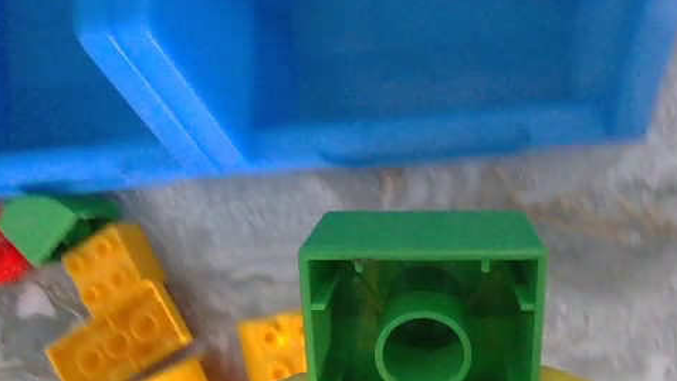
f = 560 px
If this image were split down the middle into two tiles, which tile would lack the yellow lego at 121,343, left or right?
right

If a vertical crop line were drawn between the yellow lego at 121,343 and the green brick at 423,300, which side, left or right, should you keep to retain the green brick at 423,300?
right

If an editor dragged the two together until they overlapped, respecting occlusion by depth, which of the green brick at 423,300 or the yellow lego at 121,343 would stay fully visible?
the green brick

